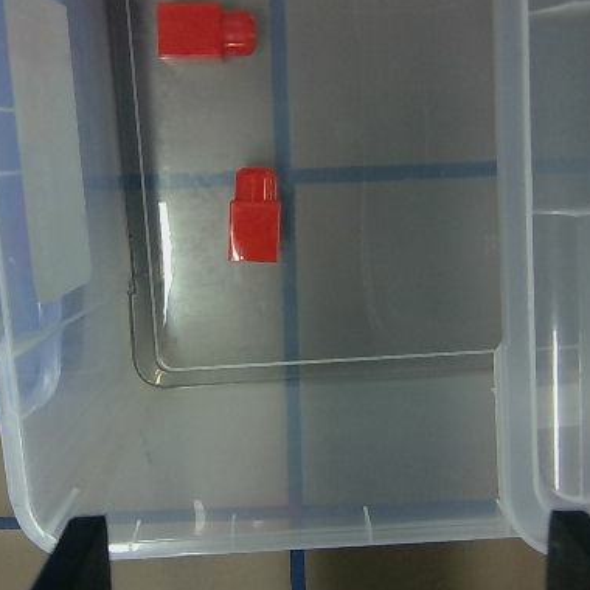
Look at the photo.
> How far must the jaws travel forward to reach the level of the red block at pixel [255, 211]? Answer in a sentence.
The gripper's remaining advance to be level with the red block at pixel [255, 211] is 28.7 cm.
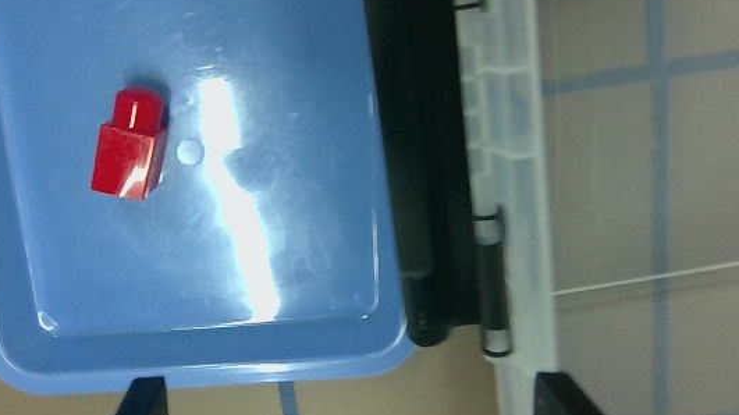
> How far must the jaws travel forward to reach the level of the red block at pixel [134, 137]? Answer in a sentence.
The gripper's remaining advance to be level with the red block at pixel [134, 137] is 19.5 cm.
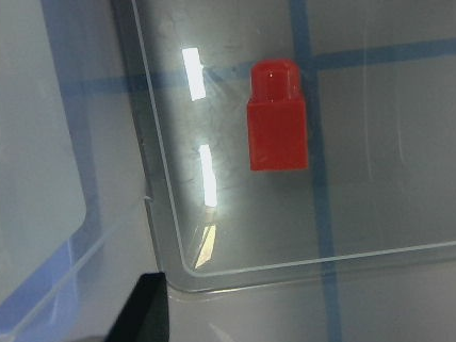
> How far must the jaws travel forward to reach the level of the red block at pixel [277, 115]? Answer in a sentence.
The gripper's remaining advance to be level with the red block at pixel [277, 115] is 10.4 cm.
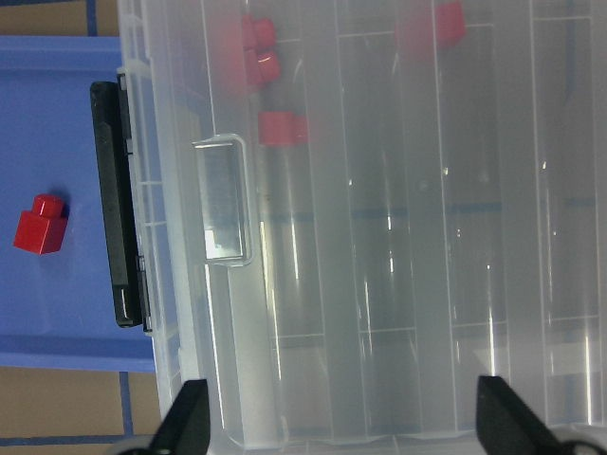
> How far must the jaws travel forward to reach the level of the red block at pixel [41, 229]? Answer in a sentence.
The gripper's remaining advance to be level with the red block at pixel [41, 229] is 28.5 cm.
